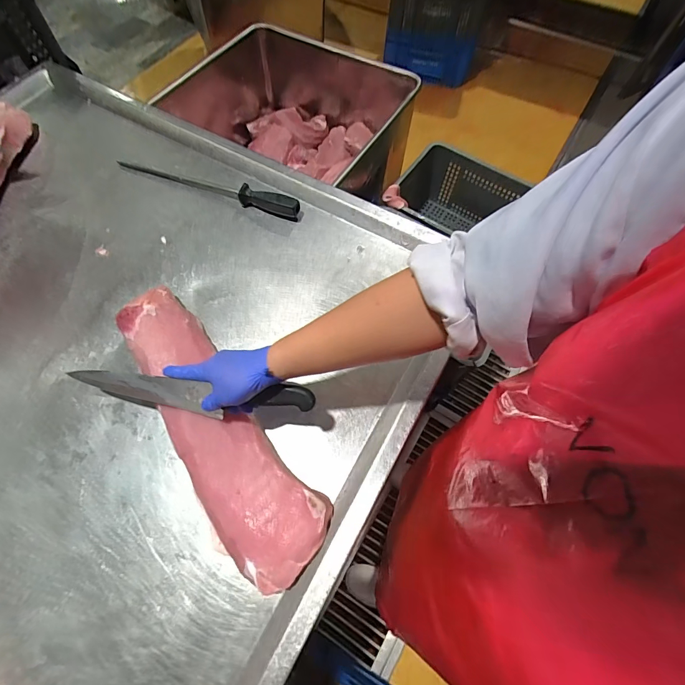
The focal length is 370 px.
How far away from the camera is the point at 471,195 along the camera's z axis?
1409 mm

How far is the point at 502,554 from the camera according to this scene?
1.017ft

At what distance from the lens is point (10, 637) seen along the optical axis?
0.471m

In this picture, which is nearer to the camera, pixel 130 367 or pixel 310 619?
pixel 310 619

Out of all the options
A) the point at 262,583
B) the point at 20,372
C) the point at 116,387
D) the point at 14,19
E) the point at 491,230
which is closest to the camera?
the point at 491,230

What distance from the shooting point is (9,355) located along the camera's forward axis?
2.029ft

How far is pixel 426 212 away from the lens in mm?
1534

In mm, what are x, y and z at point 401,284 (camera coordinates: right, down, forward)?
(61, -59, 383)

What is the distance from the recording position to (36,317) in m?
0.650

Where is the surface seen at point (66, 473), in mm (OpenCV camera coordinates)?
(-406, 193, 548)

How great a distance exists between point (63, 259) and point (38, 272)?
49 millimetres

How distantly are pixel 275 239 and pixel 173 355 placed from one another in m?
0.293

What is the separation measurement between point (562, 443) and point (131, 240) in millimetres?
756

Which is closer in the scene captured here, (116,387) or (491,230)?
(491,230)

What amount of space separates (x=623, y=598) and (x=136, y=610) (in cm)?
54.3

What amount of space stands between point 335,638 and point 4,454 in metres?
1.026

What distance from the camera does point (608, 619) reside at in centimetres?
21.4

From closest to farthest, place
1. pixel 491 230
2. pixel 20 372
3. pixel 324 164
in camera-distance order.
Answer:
pixel 491 230
pixel 20 372
pixel 324 164

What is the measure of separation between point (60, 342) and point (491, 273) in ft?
2.232

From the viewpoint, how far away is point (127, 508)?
0.529 metres

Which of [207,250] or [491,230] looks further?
[207,250]

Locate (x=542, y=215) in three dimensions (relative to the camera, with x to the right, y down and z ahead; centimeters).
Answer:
(15.1, -9.6, 28.0)

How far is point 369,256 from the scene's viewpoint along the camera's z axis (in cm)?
70.4
